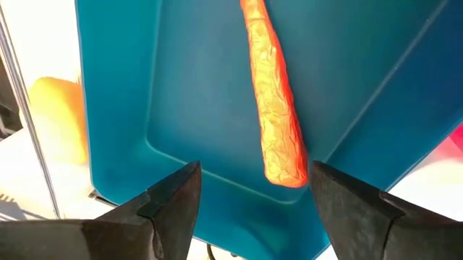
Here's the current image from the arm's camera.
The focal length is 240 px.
How far is the carrot from the closed-fingertip point along each camera axis (x forward, y right, z up)? Report x, y, z in cm, measured from the fingertips.
=> (5.2, 1.8, 3.6)
